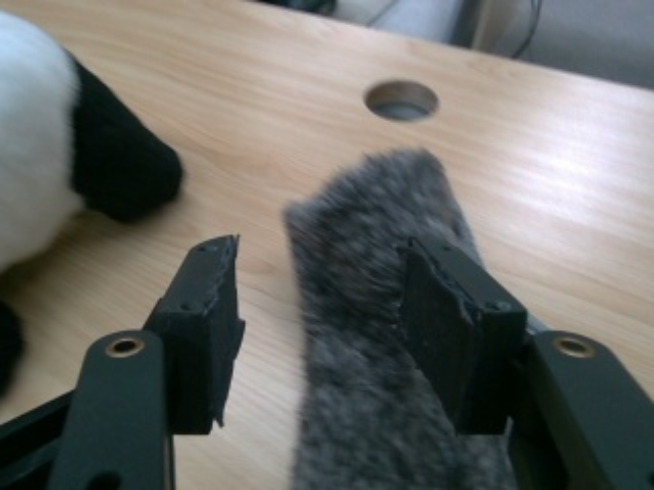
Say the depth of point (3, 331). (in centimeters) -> 16.5 cm
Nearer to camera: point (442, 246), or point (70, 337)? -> point (442, 246)
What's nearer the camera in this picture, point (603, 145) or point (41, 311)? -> point (41, 311)
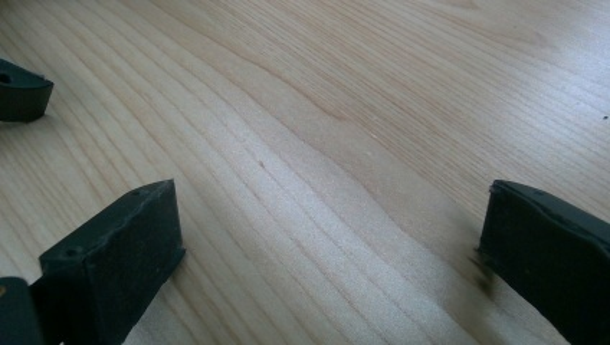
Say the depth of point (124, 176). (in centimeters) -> 10.7 cm
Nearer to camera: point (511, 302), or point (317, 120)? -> point (511, 302)
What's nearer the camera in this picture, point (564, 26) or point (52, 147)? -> point (52, 147)
